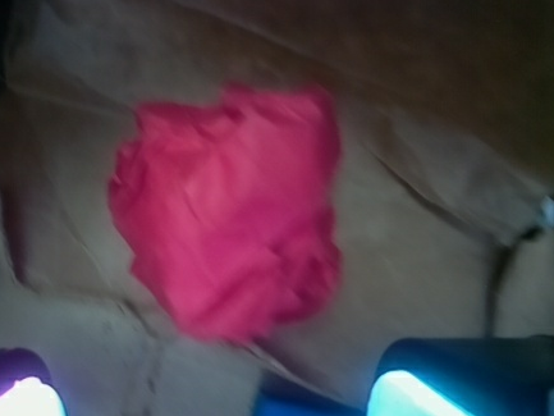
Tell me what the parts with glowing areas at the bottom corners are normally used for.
They are gripper fingers, normally used for grasping and holding objects.
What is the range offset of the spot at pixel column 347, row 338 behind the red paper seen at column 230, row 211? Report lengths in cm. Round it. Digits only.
4
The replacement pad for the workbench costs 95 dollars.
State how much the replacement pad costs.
The replacement pad costs 95 dollars.
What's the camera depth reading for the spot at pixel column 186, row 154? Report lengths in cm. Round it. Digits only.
8
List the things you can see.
I can see a crumpled pinkish-red item on a creased brownish surface, a bit of blue, and the dark gripper fingers with bright glowing areas.
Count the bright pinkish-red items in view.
There is one bright pinkish-red item.
